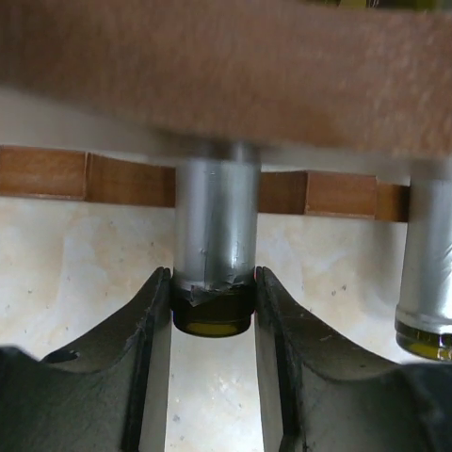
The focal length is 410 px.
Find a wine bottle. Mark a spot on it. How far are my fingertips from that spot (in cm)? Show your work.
Where the fingertips would meet: pixel (215, 279), depth ≈ 14.9 cm
Wine bottle: pixel (216, 220), depth ≈ 11.9 cm
Forward = object depth − fingertip depth = 11.9 − 14.9 = -3.0 cm
Right of the fingertips ≈ 0.0 cm
Down from the fingertips ≈ -2.1 cm
Distance = √(forward² + right² + down²) = √((-3.0)² + 0.0² + (-2.1)²) = 3.7 cm
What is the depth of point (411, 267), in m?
0.151
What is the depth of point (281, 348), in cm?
8.1
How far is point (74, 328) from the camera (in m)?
0.162
